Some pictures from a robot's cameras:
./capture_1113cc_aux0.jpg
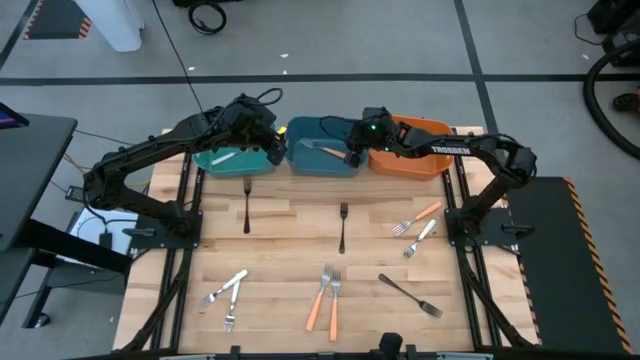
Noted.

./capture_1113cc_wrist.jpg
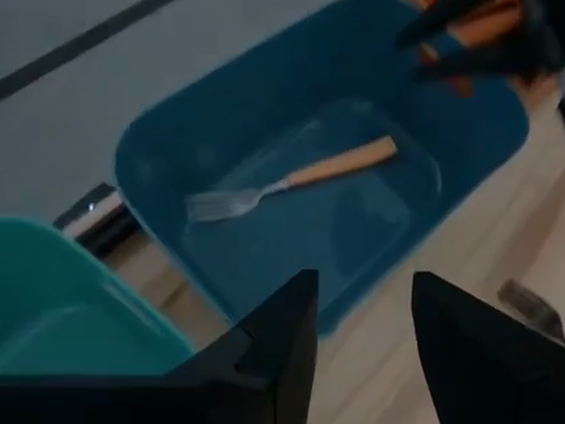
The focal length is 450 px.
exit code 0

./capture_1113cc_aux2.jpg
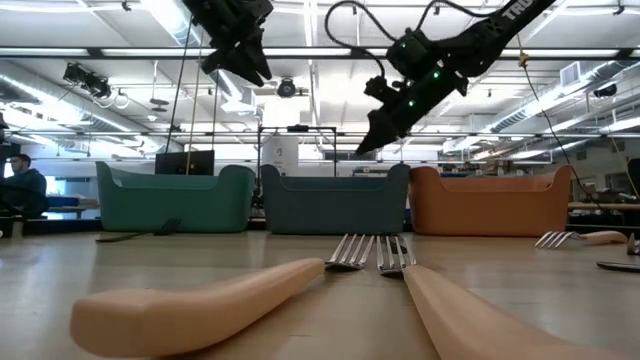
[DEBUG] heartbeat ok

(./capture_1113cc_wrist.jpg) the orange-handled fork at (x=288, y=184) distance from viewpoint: 40.6 cm
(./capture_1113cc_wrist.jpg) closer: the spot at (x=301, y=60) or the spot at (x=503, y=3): the spot at (x=503, y=3)
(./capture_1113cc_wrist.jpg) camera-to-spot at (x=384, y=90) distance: 42.5 cm
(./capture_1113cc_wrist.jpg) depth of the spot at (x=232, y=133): 37.4 cm
